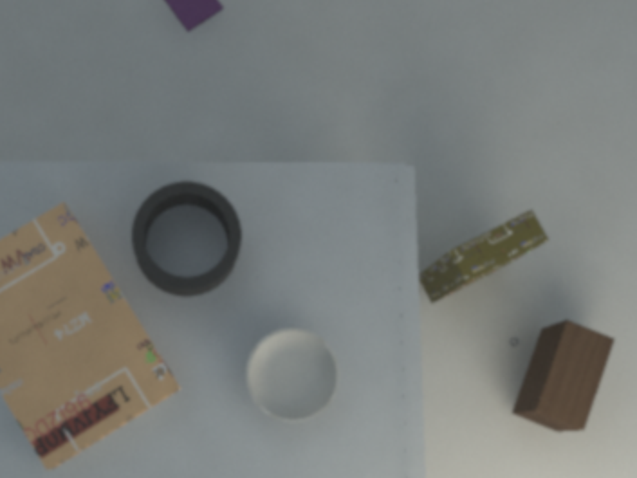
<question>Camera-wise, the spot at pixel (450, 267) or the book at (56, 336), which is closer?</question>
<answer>the book at (56, 336)</answer>
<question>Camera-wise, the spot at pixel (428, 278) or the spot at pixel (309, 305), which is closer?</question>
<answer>the spot at pixel (309, 305)</answer>
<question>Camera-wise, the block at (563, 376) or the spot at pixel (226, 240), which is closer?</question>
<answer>the spot at pixel (226, 240)</answer>
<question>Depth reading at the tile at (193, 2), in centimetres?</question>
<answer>~139 cm</answer>
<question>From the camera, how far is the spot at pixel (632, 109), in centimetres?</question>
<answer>~144 cm</answer>
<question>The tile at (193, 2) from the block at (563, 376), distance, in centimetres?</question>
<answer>~63 cm</answer>
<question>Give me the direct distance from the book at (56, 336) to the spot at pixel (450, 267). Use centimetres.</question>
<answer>~45 cm</answer>
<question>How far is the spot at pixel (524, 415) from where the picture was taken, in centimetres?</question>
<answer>~132 cm</answer>
